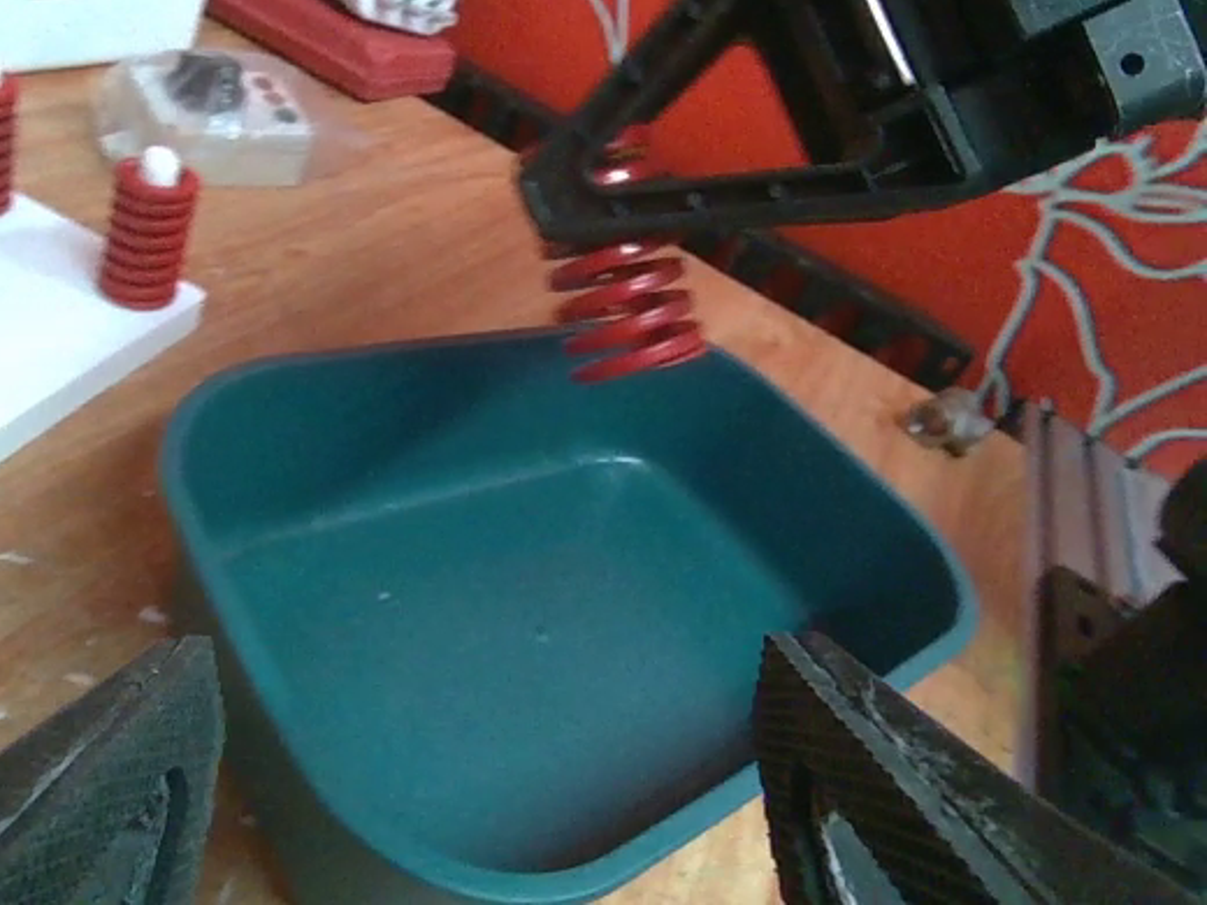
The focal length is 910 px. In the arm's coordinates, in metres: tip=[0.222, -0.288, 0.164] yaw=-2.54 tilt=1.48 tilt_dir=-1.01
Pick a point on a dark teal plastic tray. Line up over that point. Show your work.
Dark teal plastic tray: at (488, 581)
Spot straight below the gripper: below the image
Error right in the image ≈ 0.049 m
Error up in the image ≈ 0.162 m
Image right, in the arm's axes = (cos(yaw), sin(yaw)) = (cos(-2.54), sin(-2.54)) = (-0.824, -0.566)
Image up, in the arm's axes = (-sin(yaw), cos(yaw)) = (0.566, -0.824)
Move = error right * image right + error up * image up = 0.049 * (-0.824, -0.566) + 0.162 * (0.566, -0.824) = (0.051, -0.161) m
Goal = tip + move = (0.222, -0.288) + (0.051, -0.161) = (0.273, -0.449) m
Distance to move = sqrt(0.051^2 + (-0.161)^2) = 0.169 m
Lined up before the move (within 0.02 m)? 0.169 >= 0.02, so no
